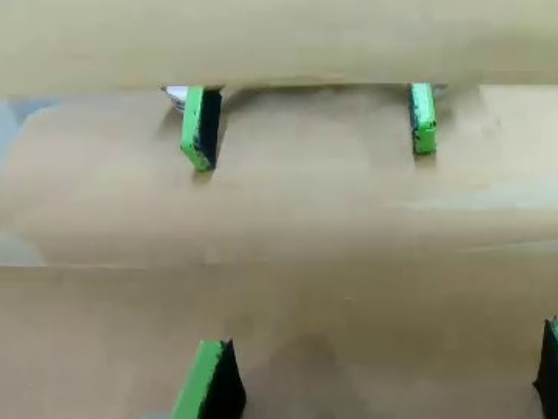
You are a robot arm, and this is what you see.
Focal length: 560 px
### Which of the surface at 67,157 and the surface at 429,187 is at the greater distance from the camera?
surface at 67,157

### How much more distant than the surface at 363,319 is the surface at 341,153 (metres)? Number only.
0.059

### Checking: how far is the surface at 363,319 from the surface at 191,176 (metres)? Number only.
0.103

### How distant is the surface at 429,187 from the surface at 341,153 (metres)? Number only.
0.041

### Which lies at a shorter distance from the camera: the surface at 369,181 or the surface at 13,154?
surface at 369,181

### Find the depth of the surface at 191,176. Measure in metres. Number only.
0.235

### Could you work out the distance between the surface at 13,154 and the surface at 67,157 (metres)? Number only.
0.040

